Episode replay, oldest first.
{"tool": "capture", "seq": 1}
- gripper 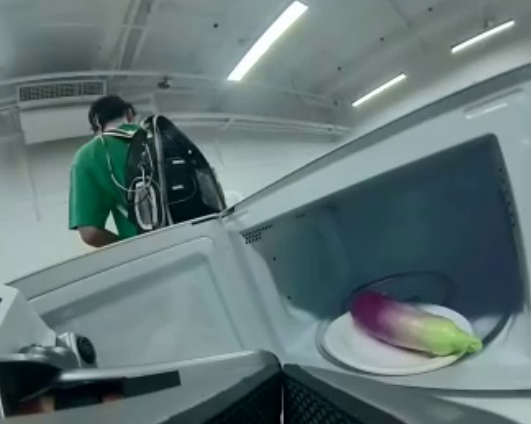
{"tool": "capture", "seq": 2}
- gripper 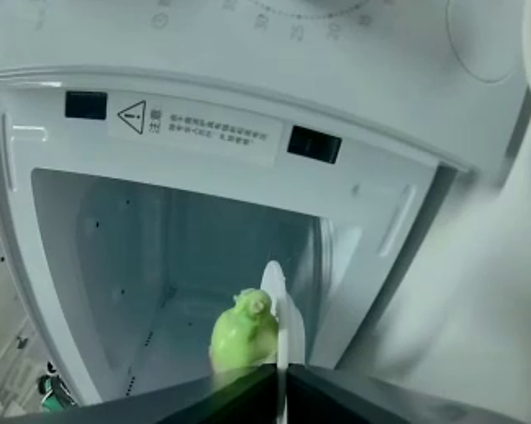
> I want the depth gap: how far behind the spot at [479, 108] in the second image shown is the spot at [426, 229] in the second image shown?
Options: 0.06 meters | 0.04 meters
0.06 meters
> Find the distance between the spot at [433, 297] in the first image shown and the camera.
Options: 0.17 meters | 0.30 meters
0.30 meters
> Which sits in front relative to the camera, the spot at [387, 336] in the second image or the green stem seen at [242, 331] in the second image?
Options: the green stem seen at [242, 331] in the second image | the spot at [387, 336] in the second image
the green stem seen at [242, 331] in the second image
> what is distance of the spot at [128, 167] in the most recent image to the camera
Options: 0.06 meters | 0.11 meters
0.11 meters
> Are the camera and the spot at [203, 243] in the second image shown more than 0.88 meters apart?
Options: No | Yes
No
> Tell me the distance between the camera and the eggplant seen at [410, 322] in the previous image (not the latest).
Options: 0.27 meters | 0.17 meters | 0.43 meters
0.17 meters
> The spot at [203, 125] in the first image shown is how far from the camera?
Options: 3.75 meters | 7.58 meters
3.75 meters
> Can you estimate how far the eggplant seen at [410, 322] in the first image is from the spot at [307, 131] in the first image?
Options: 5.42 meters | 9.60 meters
5.42 meters
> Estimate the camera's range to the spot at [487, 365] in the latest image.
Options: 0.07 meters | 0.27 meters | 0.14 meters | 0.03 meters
0.07 meters
